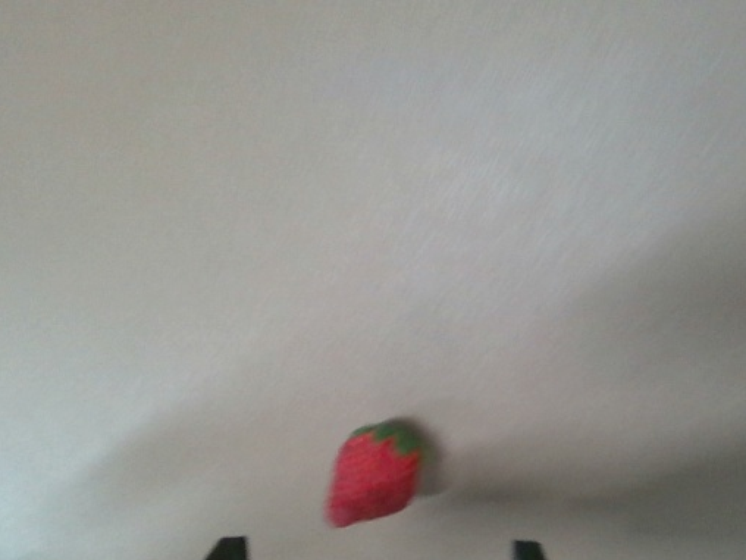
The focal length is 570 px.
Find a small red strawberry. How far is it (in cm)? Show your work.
Pixel: (379, 459)
Edge pixels: (367, 519), (385, 422)
Size in the image = √((385 - 367)² + (519 - 422)²) = 99 px
True size ≈ 3.5 cm
Distance from the camera = focal length · true size / size in the image = 570 · 3.5 / 99 = 20.2 cm
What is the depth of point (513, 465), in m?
0.200
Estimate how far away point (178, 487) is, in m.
0.275
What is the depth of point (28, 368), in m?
0.305
